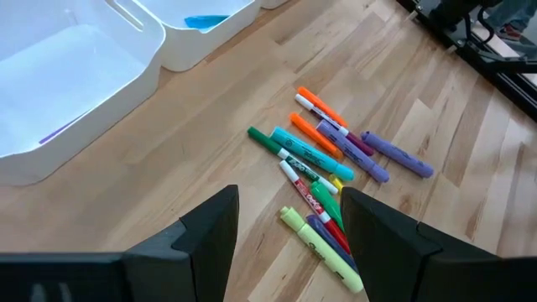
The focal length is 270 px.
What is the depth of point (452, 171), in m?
0.43
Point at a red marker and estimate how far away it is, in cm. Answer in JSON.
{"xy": [331, 226], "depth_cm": 32.2}
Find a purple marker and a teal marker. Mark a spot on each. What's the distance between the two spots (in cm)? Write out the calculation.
Purple marker: pixel (422, 168), depth ≈ 39.6 cm
Teal marker: pixel (280, 135), depth ≈ 34.2 cm
Gap across the image ≈ 21.4 cm
Depth gap = 39.6 - 34.2 = 5.4 cm
Straight-line distance = √(gap across the image² + depth gap²) = √(21.4² + 5.4²) = 22.1 cm
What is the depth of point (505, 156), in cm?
49.4
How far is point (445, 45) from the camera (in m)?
0.57
